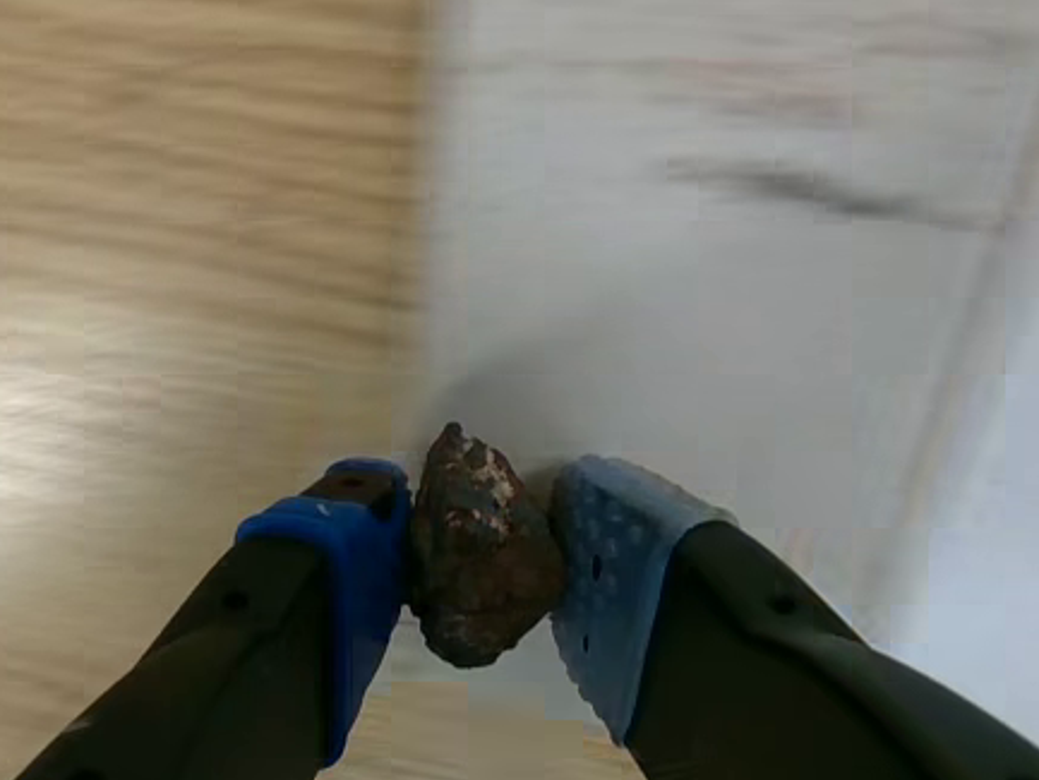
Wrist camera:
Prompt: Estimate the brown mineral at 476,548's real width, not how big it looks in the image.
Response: approx. 0.8 inches

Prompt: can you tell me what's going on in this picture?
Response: a gripper is holding a rough, dark brown rock above a wood-grain surface with a whitish, streaked flat area beside it.

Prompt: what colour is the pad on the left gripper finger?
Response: bright blue

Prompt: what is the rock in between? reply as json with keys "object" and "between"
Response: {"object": "rock", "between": "the two gripper fingers"}

